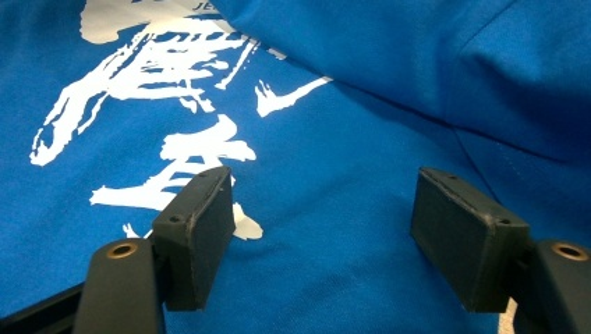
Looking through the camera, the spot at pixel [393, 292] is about 104 millimeters away.
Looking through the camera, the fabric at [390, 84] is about 134 millimeters away.
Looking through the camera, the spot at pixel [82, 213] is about 116 millimeters away.
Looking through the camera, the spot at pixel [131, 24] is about 165 millimeters away.
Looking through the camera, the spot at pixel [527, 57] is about 101 millimeters away.
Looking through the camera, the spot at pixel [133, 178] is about 123 millimeters away.
